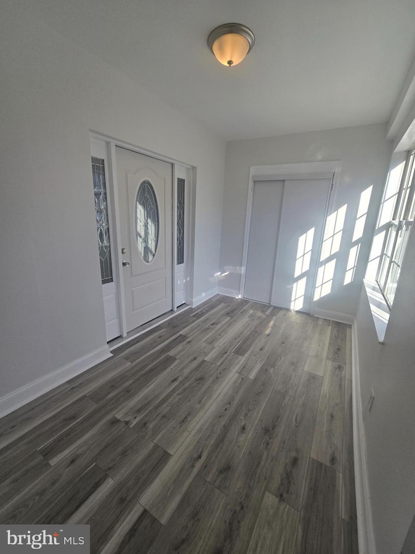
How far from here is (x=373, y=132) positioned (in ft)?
8.98

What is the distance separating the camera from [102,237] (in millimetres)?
2252

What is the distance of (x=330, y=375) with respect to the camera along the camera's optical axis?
7.19 ft

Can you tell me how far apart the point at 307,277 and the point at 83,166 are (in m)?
3.20

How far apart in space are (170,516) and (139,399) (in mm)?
832

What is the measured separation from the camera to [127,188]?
240cm

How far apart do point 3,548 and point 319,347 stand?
9.27 ft

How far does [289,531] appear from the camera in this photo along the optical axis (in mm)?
1075

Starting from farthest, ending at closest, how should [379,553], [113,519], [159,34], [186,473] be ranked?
[159,34] > [186,473] > [113,519] > [379,553]

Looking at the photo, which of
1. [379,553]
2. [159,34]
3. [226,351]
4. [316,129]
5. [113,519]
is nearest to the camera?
[379,553]

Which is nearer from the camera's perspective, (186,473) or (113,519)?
(113,519)

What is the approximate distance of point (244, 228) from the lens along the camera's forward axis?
12.5 feet

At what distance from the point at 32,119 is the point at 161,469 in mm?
2402

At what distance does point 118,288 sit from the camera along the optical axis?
250 cm

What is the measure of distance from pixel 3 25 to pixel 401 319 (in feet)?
9.17

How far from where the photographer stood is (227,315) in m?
3.38

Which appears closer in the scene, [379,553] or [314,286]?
[379,553]

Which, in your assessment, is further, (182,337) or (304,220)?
(304,220)

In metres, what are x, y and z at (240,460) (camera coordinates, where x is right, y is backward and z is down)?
(0.21, -1.39, 1.15)

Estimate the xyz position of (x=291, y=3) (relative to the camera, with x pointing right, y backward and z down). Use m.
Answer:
(0.48, -1.27, -1.57)

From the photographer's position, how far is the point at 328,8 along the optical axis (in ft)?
4.21

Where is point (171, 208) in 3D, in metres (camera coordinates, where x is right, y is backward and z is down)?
(-0.49, -2.99, -0.93)

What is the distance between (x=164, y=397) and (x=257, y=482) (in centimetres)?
88
